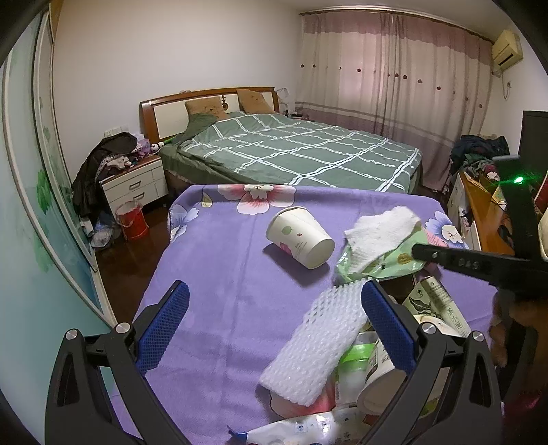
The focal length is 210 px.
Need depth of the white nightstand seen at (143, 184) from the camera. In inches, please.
Around 61.0 in.
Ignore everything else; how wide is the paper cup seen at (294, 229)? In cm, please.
Approximately 6.3 cm.
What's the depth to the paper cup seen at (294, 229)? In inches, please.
The depth is 11.8 in.
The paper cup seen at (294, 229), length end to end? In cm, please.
It comes to about 10.2 cm.
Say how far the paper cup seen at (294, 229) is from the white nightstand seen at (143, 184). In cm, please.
The distance is about 172.6 cm.
